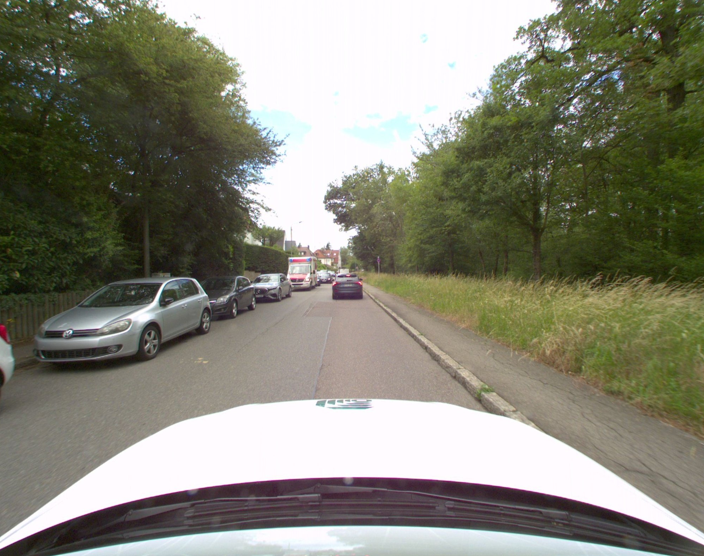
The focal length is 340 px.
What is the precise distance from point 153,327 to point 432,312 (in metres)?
8.57

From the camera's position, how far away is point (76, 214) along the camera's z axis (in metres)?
8.75

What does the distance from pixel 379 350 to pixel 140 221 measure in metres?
10.6

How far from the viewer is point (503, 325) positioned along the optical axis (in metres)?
7.19

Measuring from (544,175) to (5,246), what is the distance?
14.0m

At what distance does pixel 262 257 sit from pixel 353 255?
21.4m

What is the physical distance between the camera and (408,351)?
6.66 meters

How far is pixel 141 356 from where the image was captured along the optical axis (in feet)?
19.2

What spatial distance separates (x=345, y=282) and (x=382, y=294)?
3.33 m

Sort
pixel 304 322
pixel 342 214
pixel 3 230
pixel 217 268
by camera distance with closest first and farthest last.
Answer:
pixel 3 230 → pixel 304 322 → pixel 217 268 → pixel 342 214

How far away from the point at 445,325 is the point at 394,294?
37.9 ft

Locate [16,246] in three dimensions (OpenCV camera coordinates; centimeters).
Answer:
(-724, -67, 710)

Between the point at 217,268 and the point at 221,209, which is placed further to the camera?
the point at 217,268

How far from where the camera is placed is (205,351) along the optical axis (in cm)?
657

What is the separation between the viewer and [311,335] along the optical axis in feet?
27.3

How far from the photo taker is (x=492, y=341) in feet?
22.2

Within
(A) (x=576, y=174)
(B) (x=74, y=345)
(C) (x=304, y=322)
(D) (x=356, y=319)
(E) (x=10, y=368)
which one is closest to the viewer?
(E) (x=10, y=368)

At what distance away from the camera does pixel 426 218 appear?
25727 mm

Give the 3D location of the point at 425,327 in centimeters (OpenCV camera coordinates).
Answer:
(180, 120, 855)

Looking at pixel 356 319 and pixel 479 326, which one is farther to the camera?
pixel 356 319

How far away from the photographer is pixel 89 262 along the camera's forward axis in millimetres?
9355

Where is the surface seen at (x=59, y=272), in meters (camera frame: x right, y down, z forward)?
(-7.32, -0.14, 8.30)
